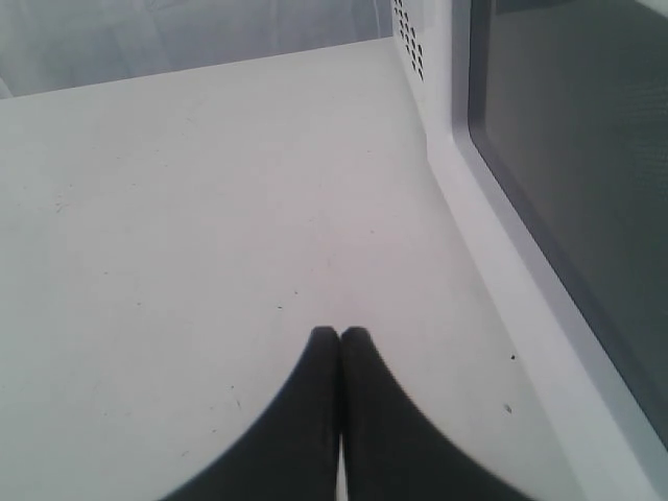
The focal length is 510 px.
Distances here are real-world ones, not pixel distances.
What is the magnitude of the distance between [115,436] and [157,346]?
0.061 m

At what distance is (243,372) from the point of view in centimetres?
29.9

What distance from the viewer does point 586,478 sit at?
0.216 meters

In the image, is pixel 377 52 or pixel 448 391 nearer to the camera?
pixel 448 391

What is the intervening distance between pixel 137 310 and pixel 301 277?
0.113 meters

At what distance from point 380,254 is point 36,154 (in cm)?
40.2

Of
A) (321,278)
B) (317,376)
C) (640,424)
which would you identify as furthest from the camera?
(321,278)

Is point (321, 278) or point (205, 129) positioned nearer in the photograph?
point (321, 278)

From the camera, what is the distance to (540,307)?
239 millimetres

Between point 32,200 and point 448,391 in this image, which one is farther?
point 32,200

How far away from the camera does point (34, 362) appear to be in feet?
1.067

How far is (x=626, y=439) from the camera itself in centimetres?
18.2

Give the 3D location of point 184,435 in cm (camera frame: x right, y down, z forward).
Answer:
(-7.7, 10.9, 27.0)

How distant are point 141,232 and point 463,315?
0.866 ft

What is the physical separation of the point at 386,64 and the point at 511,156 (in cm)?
35.1

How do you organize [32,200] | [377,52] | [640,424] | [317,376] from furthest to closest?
1. [377,52]
2. [32,200]
3. [640,424]
4. [317,376]

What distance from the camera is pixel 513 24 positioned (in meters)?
0.256

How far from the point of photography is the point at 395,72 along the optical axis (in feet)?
1.904

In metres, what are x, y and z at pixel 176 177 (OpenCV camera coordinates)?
(-0.144, -0.046, 0.477)

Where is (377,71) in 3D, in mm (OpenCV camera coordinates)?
(52, -178, 589)

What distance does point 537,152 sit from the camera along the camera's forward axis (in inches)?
10.03

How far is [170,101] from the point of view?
0.601 m

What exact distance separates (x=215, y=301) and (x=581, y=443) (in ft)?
0.753
